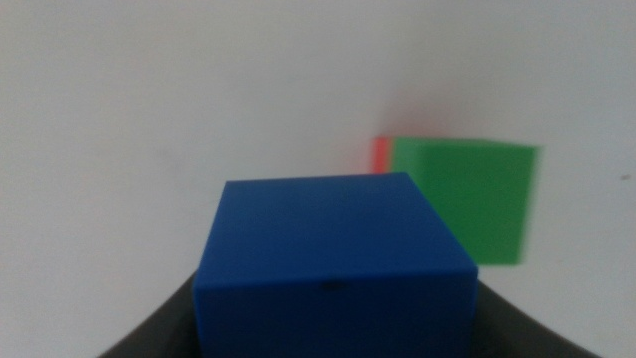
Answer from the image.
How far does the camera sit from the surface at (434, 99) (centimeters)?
27.4 cm.

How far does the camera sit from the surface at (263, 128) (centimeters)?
27.0 cm.

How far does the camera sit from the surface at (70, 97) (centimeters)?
26.1 cm.

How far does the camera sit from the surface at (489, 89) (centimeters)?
27.5 cm.

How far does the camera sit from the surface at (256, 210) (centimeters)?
13.3 cm.

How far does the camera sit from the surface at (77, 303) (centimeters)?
27.6 cm.

